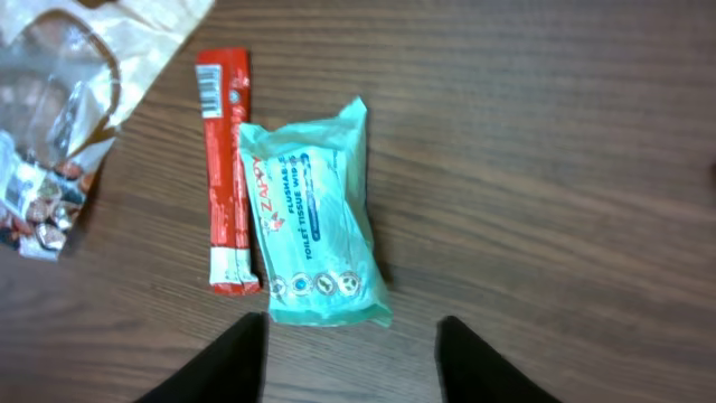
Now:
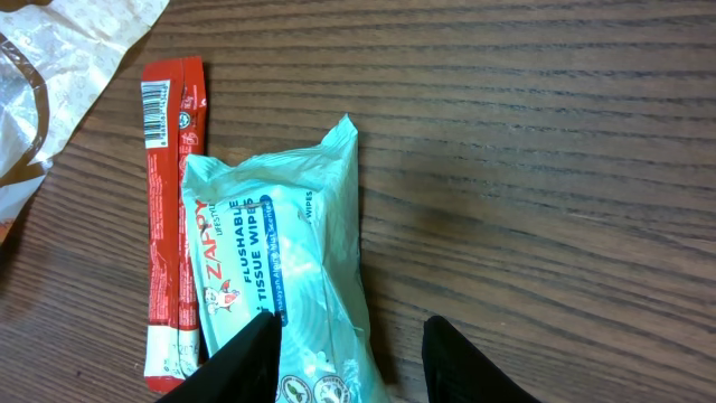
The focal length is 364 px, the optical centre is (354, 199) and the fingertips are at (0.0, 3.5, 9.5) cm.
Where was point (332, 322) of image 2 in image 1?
[350, 238]
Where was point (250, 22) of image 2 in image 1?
[281, 21]
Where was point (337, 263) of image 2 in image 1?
[353, 199]
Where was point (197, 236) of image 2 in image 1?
[254, 182]
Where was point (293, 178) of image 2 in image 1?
[321, 141]
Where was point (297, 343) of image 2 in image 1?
[325, 252]
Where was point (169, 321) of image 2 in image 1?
[228, 244]
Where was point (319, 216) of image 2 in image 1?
[342, 167]
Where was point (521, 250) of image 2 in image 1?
[475, 191]
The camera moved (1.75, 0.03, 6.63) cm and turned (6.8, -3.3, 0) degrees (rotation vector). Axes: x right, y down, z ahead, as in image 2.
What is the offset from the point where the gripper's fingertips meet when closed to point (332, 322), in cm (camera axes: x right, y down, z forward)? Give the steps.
Match in image 1: (350, 238)
Lens distortion: small
Corrected for the turn = (350, 238) rotated by (-6.8, 3.3, 0) degrees = (371, 283)
Parallax in x = 371 − 332 = 39 px
Pixels from centre = 371 − 354 = 17 px
Depth = (focal length × move right − pixels from centre × move ahead) / parallax = (364 × 1.75 − 17 × 6.63) / 39 = (637 − 112.71) / 39 = 524.29 / 39 = 13.4 cm
Right of the camera = (x − centre x) × depth / focal length = (332 − 354) × 13.4 / 364 = -0.8 cm
Down from the camera = (y − centre y) × depth / focal length = (322 − 199) × 13.4 / 364 = 4.5 cm
From the fingertips = (right, down, depth) − fingertips = (-0.8, 4.5, 13.4) − (0.0, 3.5, 9.5) = (-0.8, 1.0, 3.9) cm
Is that point where the fingertips would close? no
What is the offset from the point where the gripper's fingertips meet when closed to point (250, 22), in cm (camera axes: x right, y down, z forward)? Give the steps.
Match in image 1: (281, 21)
Lens distortion: small
Corrected for the turn = (281, 21) rotated by (-6.8, 3.3, 0) degrees = (306, 73)
Parallax in x = 306 − 250 = 56 px
Pixels from centre = 306 − 354 = -48 px
Depth = (focal length × move right − pixels from centre × move ahead) / parallax = (364 × 1.75 − (-48) × 6.63) / 56 = (637 − (-318.24)) / 56 = 955.24 / 56 = 17.1 cm
Right of the camera = (x − centre x) × depth / focal length = (250 − 354) × 17.1 / 364 = -4.9 cm
Down from the camera = (y − centre y) × depth / focal length = (22 − 199) × 17.1 / 364 = -8.3 cm
From the fingertips = (right, down, depth) − fingertips = (-4.9, -8.3, 17.1) − (0.0, 3.5, 9.5) = (-4.9, -11.8, 7.6) cm
Is that point where the fingertips would close? no
